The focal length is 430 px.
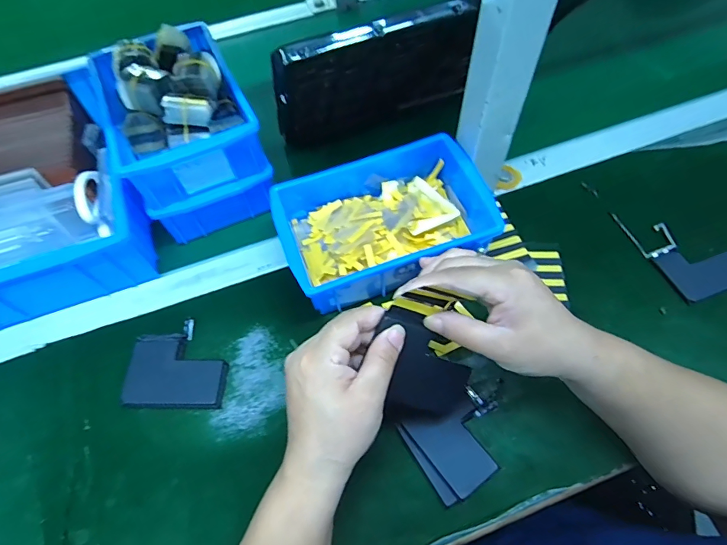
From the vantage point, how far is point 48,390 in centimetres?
40.3

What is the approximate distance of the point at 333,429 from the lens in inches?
9.73

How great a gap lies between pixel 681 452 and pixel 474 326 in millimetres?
178

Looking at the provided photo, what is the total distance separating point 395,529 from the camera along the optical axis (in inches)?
12.77

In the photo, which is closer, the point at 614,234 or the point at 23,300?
the point at 23,300

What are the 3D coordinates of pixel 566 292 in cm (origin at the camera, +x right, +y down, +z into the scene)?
(20.7, 2.1, 43.7)

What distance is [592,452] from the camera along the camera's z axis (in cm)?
35.5

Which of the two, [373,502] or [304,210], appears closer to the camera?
[373,502]

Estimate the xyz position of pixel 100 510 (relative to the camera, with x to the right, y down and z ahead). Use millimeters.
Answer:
(-218, 197, 345)

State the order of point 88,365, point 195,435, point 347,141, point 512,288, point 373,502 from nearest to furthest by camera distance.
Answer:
point 512,288 → point 373,502 → point 195,435 → point 88,365 → point 347,141

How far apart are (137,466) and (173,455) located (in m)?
0.031

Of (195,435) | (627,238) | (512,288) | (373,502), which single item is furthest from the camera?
(627,238)

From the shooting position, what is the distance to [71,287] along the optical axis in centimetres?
42.7

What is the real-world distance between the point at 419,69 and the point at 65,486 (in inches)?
21.78

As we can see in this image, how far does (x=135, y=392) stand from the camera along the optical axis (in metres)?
0.386

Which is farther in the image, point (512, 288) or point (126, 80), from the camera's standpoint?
point (126, 80)

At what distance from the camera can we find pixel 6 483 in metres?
0.362

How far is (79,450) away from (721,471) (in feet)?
1.661

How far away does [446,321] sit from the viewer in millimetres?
291

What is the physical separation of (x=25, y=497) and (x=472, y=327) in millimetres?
394

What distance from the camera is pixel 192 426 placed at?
0.376 m

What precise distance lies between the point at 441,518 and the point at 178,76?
470 millimetres

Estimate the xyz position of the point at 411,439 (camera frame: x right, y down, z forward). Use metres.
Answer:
(0.041, 0.143, 0.358)
